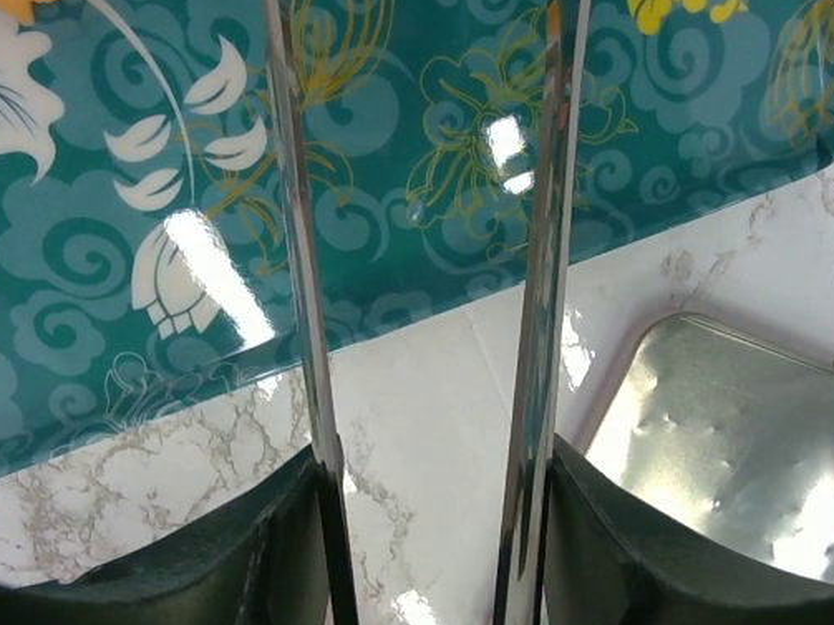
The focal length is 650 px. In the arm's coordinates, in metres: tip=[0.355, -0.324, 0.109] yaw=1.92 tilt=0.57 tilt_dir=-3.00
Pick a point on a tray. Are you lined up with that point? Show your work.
Tray: pixel (95, 279)
Where the gripper would land: (402, 337)
Gap right in the image ≈ -0.101 m
Gap up in the image ≈ 0.025 m
Image right, in the arm's axes = (cos(yaw), sin(yaw)) = (cos(1.92), sin(1.92)) = (-0.342, 0.940)
Image up, in the arm's axes = (-sin(yaw), cos(yaw)) = (-0.940, -0.342)
Move = gap right × image right + gap up × image up = -0.101 × (-0.342, 0.940) + 0.025 × (-0.940, -0.342) = (0.011, -0.103) m
New position = tip + move = (0.355, -0.324) + (0.011, -0.103) = (0.366, -0.427) m
Distance to move = √(0.011² + (-0.103)²) = 0.104 m
Lined up (within 0.02 m)? 0.104 ≥ 0.02, so no
